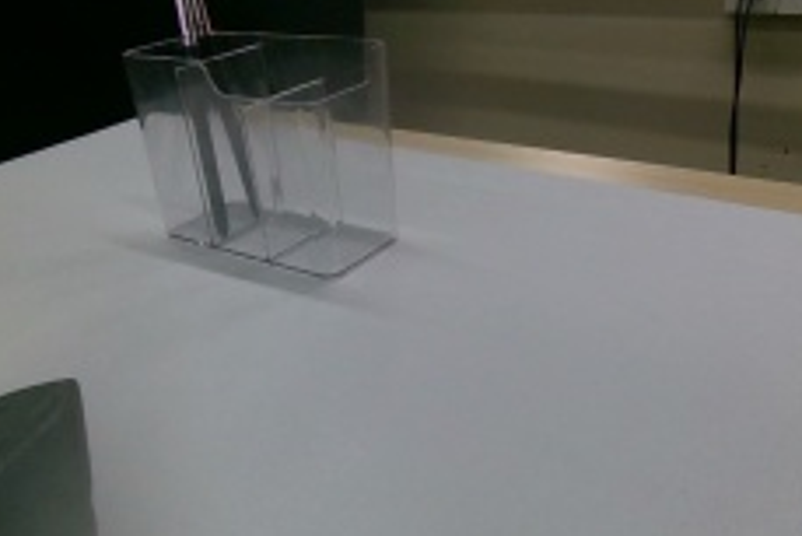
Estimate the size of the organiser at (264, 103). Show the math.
True size ≈ 12.5 cm
Opposite edges: (253, 31), (267, 262)
Size in pixels = √((267 − 253)² + (262 − 31)²) = 231 px
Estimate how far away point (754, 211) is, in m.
0.397
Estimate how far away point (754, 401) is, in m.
0.260
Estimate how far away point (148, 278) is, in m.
0.388
